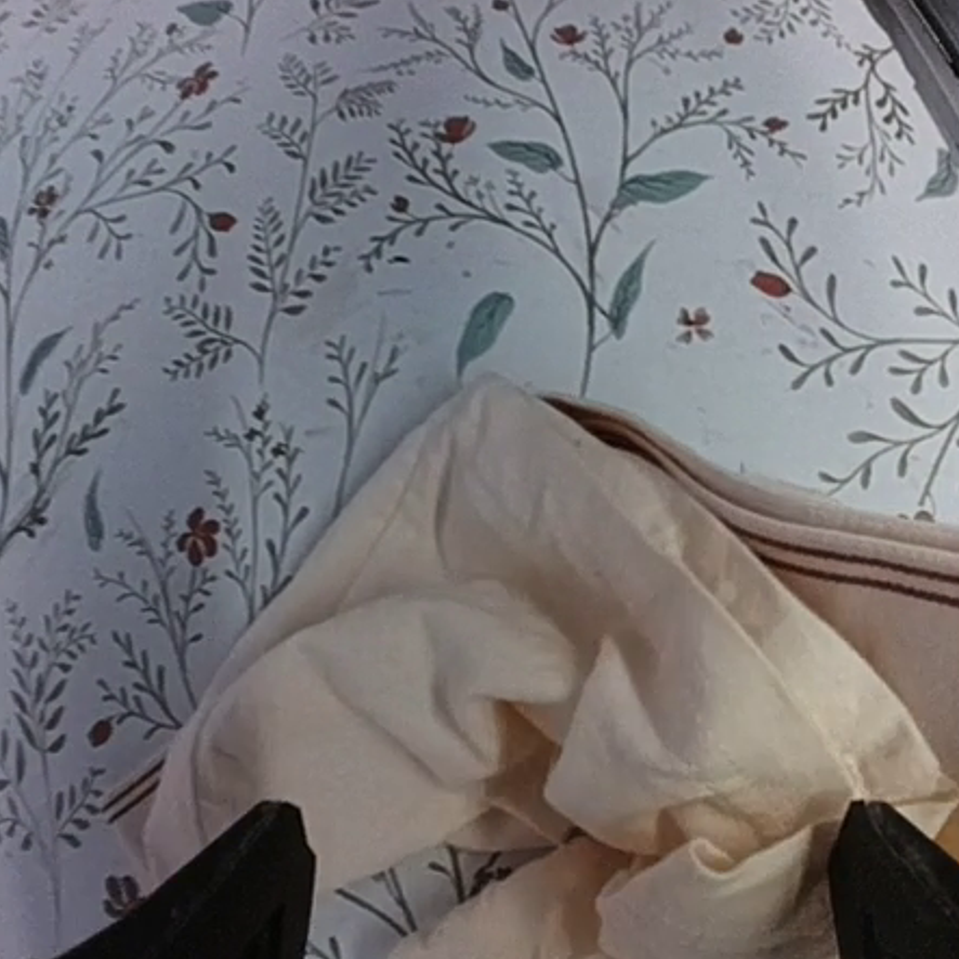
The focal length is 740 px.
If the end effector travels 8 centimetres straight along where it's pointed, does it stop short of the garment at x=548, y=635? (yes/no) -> no
